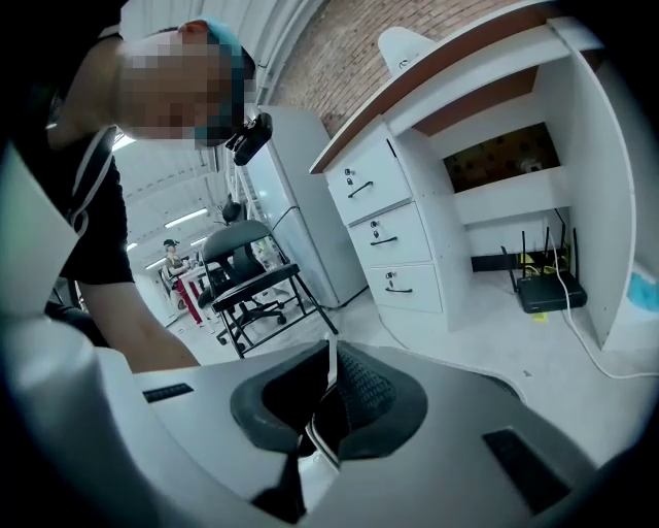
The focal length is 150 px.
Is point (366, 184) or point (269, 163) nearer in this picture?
point (366, 184)

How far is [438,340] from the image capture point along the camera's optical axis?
437mm

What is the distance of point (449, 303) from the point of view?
0.438 metres

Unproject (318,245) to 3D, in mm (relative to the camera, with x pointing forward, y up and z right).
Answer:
(912, 106, -78)

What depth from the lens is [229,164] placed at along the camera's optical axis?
5.227 ft

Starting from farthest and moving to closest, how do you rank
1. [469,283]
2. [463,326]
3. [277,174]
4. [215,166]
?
[215,166], [277,174], [469,283], [463,326]

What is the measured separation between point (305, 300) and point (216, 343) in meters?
0.978

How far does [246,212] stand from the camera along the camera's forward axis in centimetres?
111.5

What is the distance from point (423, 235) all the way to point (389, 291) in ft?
0.879

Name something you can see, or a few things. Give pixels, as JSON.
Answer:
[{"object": "router", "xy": [551, 292]}]

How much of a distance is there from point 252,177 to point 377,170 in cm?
113.2

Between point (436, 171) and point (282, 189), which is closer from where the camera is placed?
point (436, 171)

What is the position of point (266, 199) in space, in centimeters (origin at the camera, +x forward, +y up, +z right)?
(105.5, 47.7, -48.7)

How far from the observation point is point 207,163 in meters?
2.415

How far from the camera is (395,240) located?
18.86 inches

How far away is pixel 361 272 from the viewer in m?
1.090

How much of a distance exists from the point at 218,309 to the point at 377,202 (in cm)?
67.0

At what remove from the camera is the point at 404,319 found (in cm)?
58.5
